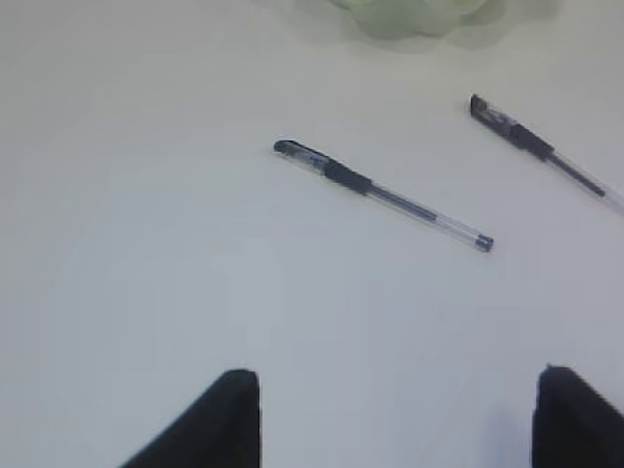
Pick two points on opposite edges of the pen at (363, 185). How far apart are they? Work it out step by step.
Physical size ≈ 15.0 cm
Edge pixels: (276, 141), (491, 249)
Apparent size = √((491 - 276)² + (249 - 141)²) = 241 px
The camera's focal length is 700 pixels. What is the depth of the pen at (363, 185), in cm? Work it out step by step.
Distance = focal length × physical size / apparent size = 700 × 15.0 / 241 = 43.6 cm
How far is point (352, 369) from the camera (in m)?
0.357
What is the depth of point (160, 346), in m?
0.362
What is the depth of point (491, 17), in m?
0.530
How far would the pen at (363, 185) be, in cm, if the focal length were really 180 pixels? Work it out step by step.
Distance = focal length × physical size / apparent size = 180 × 15.0 / 241 = 11.2 cm
